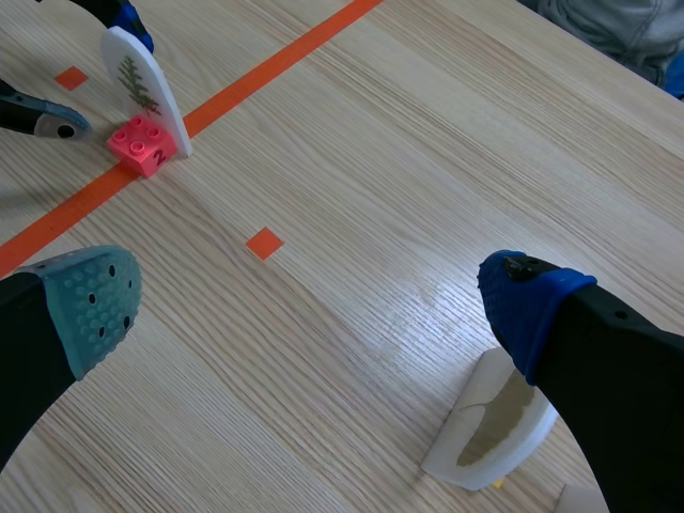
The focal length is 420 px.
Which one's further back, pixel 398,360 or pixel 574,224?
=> pixel 574,224
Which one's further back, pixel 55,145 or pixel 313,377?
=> pixel 55,145
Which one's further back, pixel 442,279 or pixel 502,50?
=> pixel 502,50
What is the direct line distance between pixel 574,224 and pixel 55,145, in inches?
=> 16.3 inches
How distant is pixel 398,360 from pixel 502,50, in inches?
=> 13.0 inches
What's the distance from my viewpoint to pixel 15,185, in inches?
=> 11.7 inches
